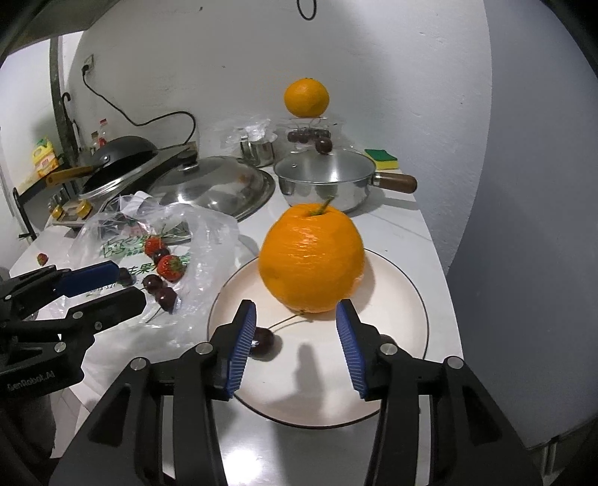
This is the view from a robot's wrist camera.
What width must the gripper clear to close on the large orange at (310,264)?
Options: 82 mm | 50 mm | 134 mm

82 mm

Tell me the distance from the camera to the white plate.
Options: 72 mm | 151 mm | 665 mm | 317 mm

151 mm

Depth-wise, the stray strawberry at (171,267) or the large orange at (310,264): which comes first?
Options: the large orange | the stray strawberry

the large orange

